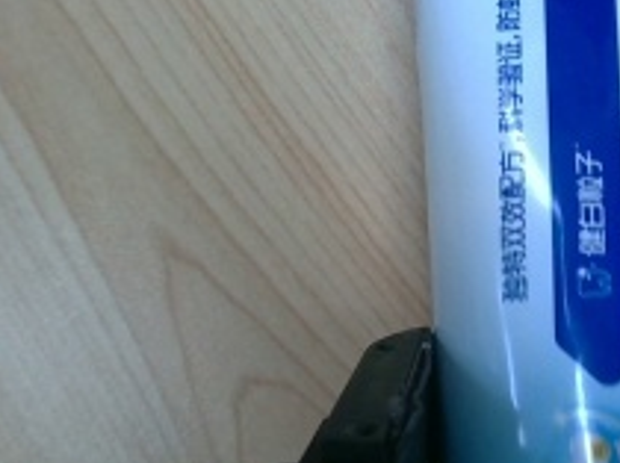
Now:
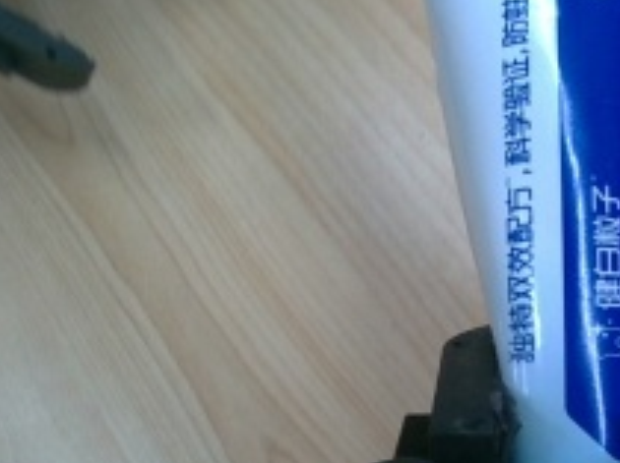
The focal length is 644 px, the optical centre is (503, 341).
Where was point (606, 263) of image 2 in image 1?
moved
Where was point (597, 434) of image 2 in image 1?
moved
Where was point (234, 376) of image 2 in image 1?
[105, 118]
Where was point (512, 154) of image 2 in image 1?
moved
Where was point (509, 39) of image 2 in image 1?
moved
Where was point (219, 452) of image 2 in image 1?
[81, 250]
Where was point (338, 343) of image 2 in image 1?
[290, 74]
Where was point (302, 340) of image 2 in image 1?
[227, 64]
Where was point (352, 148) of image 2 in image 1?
out of view
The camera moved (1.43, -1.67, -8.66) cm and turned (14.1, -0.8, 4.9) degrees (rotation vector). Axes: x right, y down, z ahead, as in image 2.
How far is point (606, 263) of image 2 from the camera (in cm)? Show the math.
Same point in image 1: it moved, so can't triangulate
Estimated depth ≈ 7.9 cm
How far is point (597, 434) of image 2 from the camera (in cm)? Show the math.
Same point in image 1: it moved, so can't triangulate
Estimated depth ≈ 8.1 cm
